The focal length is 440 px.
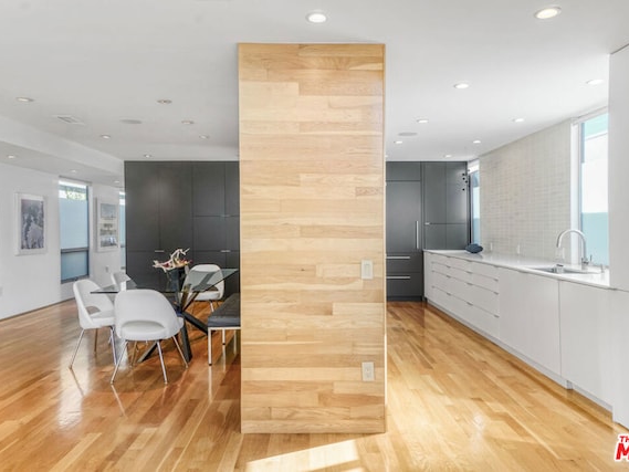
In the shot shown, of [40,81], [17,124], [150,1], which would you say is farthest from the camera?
[17,124]

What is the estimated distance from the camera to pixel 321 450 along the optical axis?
2598 millimetres

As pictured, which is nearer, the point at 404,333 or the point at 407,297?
the point at 404,333

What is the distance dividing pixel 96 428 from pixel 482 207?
617 centimetres

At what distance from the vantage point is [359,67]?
9.29 feet

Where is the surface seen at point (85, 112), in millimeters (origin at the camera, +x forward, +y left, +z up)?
(4466, 2341, 1267)

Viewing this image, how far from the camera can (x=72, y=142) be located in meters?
6.06

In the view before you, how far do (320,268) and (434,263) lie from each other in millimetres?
4634

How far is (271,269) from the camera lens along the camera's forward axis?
2.84 metres

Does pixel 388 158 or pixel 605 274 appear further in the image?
pixel 388 158

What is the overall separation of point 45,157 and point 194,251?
280cm

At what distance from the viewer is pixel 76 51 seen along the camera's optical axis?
9.65ft

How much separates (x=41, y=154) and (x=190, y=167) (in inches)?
103

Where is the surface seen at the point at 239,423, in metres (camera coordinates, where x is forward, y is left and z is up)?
(2.94, 0.51, -1.26)

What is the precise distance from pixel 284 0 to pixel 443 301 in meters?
5.29

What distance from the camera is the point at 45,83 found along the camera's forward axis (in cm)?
358

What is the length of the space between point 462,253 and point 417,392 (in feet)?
12.2

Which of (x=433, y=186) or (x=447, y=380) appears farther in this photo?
(x=433, y=186)

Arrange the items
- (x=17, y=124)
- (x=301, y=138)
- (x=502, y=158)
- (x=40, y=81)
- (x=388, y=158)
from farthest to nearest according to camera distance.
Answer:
(x=388, y=158)
(x=502, y=158)
(x=17, y=124)
(x=40, y=81)
(x=301, y=138)

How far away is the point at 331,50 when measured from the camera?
9.27 feet

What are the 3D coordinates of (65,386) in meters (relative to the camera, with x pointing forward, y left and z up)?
(3.66, 2.08, -1.26)

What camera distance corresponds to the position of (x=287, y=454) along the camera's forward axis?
100 inches

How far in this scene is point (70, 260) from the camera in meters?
8.24
